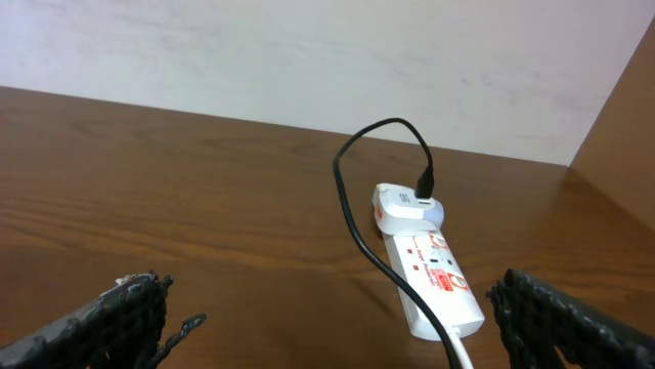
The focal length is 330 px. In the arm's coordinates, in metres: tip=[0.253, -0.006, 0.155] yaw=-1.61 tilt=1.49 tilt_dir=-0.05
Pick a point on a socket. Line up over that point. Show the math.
Socket: pixel (438, 276)
Going straight down, the gripper lands: below the image
Offset right in the image ~ 0.125 m
Offset up in the image ~ 0.163 m
Image right, in the arm's axes = (cos(yaw), sin(yaw)) = (cos(-1.61), sin(-1.61)) = (-0.039, -0.999)
Image up, in the arm's axes = (-sin(yaw), cos(yaw)) = (0.999, -0.039)
Move = offset right * image right + offset up * image up = 0.125 * (-0.039, -0.999) + 0.163 * (0.999, -0.039) = (0.158, -0.131) m
Target = tip + move = (0.253, -0.006) + (0.158, -0.131) = (0.411, -0.137) m
Length of the move = sqrt(0.158**2 + (-0.131)**2) = 0.205 m
Lined up before moving (within 0.02 m)? 0.205 >= 0.02, so no
